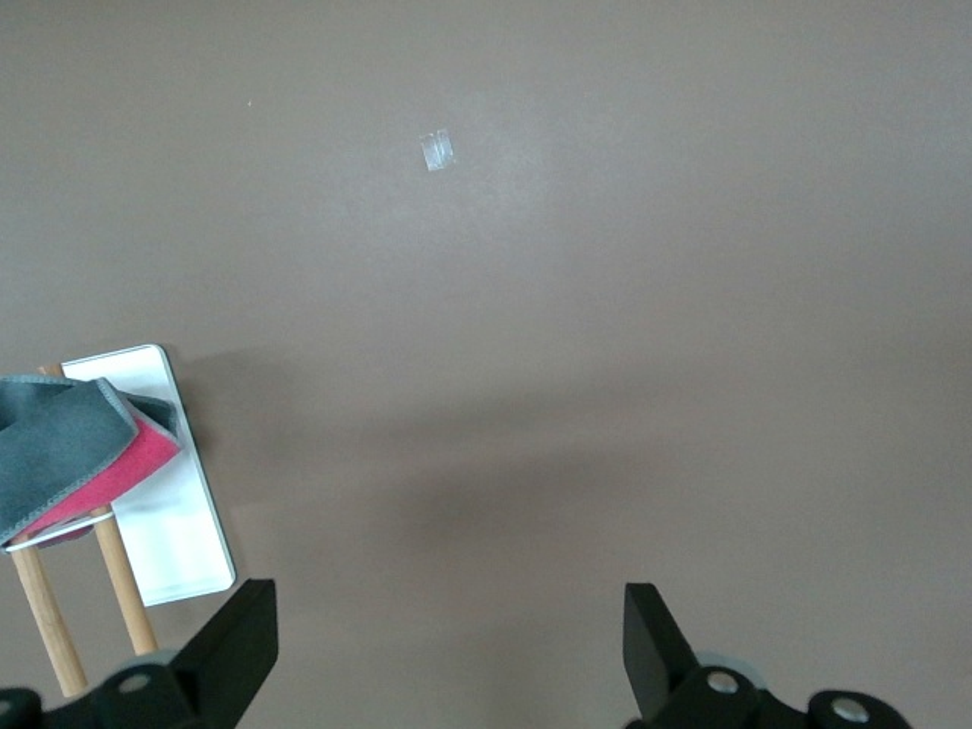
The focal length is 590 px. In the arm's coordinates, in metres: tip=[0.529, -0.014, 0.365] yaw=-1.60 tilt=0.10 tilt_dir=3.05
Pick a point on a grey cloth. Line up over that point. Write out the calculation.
Grey cloth: at (66, 429)
Where the gripper would land: (481, 362)
Offset right in the picture ≈ -0.291 m
Offset up in the picture ≈ -0.019 m
Picture right, in the arm's axes = (cos(yaw), sin(yaw)) = (cos(-1.60), sin(-1.60)) = (-0.029, -1.000)
Picture up, in the arm's axes = (-sin(yaw), cos(yaw)) = (1.000, -0.029)
Move = offset right × picture right + offset up × picture up = -0.291 × (-0.029, -1.000) + (-0.019) × (1.000, -0.029) = (-0.011, 0.292) m
Goal = tip + move = (0.529, -0.014) + (-0.011, 0.292) = (0.518, 0.278) m
Length of the move = √((-0.011)² + 0.292²) = 0.292 m
Already lined up (within 0.02 m)? 0.292 ≥ 0.02, so no
